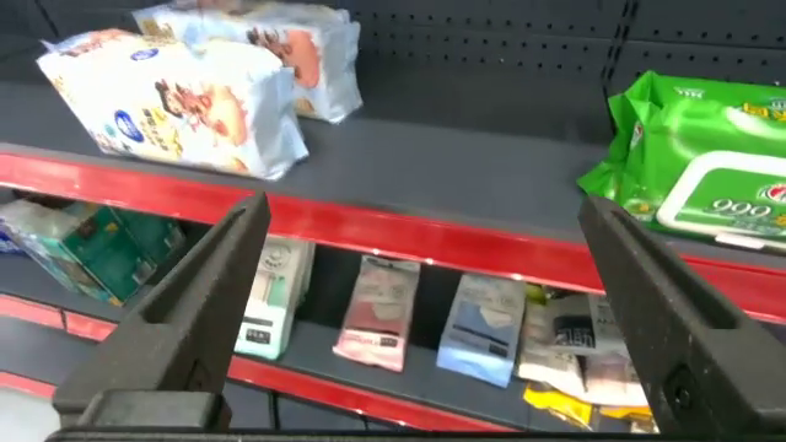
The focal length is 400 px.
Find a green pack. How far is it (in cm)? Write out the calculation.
Location: (692, 171)
Endpoints: (680, 231), (698, 80)
Apparent size = sqrt((698 - 680)**2 + (231 - 80)**2) = 152 px
Physical size ~ 10.6 cm
Depth = focal length * physical size / apparent size = 400 * 10.6 / 152 = 27.9 cm
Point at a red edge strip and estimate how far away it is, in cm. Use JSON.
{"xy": [268, 376], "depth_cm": 69.9}
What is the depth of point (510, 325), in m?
0.667
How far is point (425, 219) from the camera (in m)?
0.330
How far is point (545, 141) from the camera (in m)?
0.409
